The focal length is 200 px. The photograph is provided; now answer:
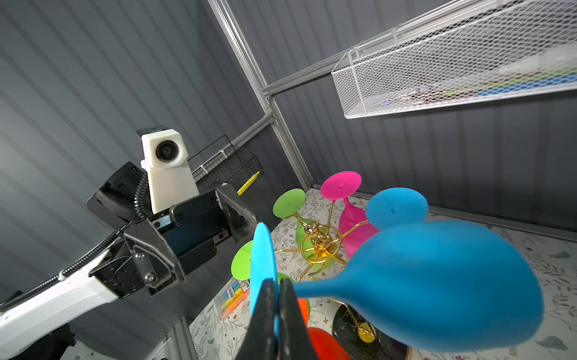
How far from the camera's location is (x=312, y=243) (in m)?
0.31

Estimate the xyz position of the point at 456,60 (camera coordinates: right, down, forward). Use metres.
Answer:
(0.280, -0.170, 0.317)

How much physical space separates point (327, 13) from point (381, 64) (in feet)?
0.76

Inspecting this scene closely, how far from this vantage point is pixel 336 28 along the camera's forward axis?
50.4 cm

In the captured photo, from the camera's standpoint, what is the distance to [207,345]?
612mm

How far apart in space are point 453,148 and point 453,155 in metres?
0.02

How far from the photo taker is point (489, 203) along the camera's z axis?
19.89 inches

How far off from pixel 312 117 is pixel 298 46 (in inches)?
8.84

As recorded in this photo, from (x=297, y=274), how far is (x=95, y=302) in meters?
0.50

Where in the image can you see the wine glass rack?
[319, 246]

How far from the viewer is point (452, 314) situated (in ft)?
0.35

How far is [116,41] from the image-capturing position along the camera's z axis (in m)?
0.57

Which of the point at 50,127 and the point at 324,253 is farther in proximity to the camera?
the point at 50,127

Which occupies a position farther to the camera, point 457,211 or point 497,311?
point 457,211

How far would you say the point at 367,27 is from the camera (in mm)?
455

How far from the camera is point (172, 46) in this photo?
2.139ft

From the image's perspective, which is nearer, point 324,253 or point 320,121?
point 324,253

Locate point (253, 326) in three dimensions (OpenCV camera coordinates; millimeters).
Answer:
(-8, 46, 66)
